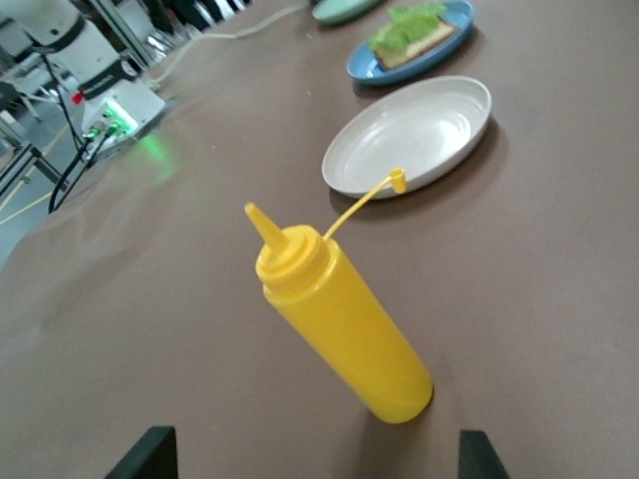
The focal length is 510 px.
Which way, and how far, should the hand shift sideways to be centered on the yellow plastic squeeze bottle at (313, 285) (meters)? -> left 0.009
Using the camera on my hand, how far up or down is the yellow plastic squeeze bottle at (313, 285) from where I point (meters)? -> up 0.035
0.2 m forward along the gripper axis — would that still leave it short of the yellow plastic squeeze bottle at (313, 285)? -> No.
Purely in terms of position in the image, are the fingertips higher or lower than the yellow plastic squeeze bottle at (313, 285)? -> Lower.
